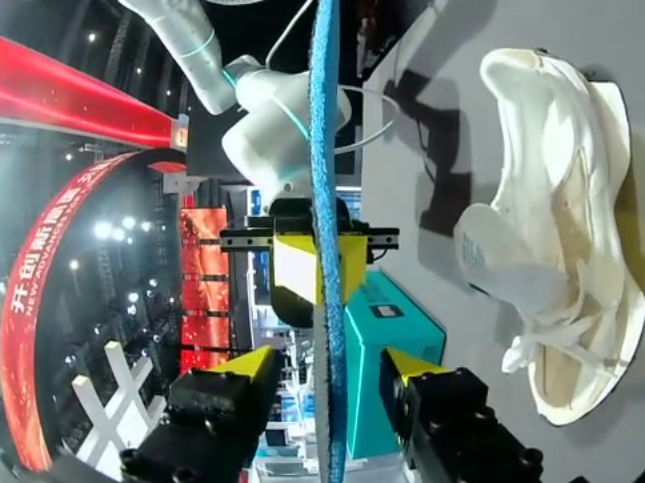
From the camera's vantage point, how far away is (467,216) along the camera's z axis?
0.140m

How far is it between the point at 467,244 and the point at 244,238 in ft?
0.485

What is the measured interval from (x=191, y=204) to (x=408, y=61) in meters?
6.913

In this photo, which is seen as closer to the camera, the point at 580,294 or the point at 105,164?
the point at 580,294

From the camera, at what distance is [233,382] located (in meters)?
0.079

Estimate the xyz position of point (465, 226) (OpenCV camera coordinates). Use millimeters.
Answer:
(76, -8, 137)

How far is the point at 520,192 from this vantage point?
16.9 centimetres

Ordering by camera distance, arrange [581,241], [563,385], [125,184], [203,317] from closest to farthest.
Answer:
[581,241], [563,385], [125,184], [203,317]

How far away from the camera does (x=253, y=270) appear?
6.569m

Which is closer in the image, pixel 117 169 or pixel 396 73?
pixel 396 73

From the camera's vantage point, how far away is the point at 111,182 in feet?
14.237

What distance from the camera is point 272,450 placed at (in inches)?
190.51

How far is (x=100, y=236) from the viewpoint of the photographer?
424.2 cm

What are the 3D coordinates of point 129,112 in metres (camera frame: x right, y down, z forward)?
(-3.920, -2.600, 4.268)

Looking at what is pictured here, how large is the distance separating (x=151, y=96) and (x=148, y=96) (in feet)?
0.337

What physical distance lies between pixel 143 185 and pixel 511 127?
22.989 feet

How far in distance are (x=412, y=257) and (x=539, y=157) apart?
0.398 meters

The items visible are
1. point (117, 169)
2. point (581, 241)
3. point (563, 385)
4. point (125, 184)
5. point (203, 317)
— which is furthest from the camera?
point (203, 317)

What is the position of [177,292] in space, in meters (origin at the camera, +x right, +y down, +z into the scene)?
(-3.780, 1.286, 6.592)

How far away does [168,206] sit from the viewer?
6434 mm

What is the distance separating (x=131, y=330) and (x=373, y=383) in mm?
6736

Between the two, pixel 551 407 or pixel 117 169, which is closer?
pixel 551 407

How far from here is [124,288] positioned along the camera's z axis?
504.9cm
